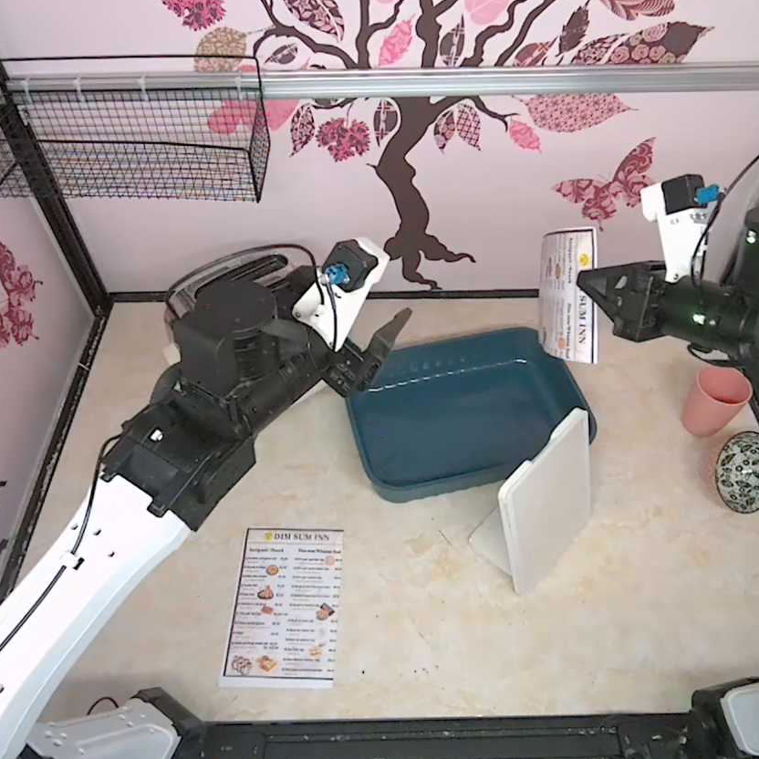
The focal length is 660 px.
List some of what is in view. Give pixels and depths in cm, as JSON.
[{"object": "white acrylic menu holder", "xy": [551, 491], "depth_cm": 89.1}, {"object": "black wire basket", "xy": [200, 143], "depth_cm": 81.7}]
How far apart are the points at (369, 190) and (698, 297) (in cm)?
66.4
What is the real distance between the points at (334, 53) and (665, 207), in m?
0.558
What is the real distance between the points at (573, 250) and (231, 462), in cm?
41.6
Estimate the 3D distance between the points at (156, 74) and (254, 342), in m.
0.656
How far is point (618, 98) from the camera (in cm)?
100.5
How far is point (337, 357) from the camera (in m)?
0.570
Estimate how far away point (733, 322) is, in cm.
54.7
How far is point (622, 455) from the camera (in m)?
1.014
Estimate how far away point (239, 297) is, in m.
0.473
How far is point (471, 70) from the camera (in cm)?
96.1
